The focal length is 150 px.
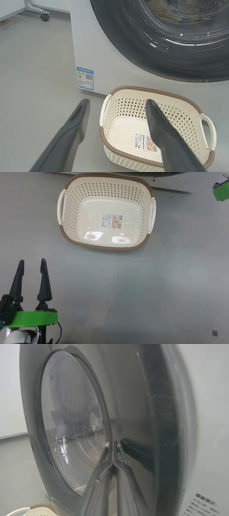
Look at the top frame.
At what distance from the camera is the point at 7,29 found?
1.007 meters

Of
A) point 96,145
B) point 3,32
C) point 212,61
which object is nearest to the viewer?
point 212,61

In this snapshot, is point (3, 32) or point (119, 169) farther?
point (3, 32)

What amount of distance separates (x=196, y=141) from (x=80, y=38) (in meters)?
0.457

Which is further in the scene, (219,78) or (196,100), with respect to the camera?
(196,100)

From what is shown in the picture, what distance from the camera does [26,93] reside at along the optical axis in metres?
0.617

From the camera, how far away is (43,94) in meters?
0.624

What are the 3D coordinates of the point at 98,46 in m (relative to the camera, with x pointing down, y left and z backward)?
(-0.123, 0.050, -0.447)

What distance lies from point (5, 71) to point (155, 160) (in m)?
0.763

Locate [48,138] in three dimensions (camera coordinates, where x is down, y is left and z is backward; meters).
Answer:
(0.175, 0.220, -0.492)

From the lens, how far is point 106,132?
1.546 feet

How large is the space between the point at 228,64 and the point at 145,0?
0.830ft

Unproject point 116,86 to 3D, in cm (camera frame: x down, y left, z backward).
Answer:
(0.0, -0.9, -54.7)

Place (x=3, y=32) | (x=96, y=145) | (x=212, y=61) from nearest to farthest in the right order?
(x=212, y=61), (x=96, y=145), (x=3, y=32)

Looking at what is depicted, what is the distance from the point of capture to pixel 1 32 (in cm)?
97.6

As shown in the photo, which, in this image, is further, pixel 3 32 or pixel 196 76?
pixel 3 32

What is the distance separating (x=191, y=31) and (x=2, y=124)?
675 millimetres

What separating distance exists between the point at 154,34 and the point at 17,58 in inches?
29.40

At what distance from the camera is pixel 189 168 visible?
0.058 meters

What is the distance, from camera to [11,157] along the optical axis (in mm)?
440

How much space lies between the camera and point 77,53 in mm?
493

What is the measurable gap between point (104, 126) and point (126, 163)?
0.109 metres

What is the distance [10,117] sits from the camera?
537 millimetres
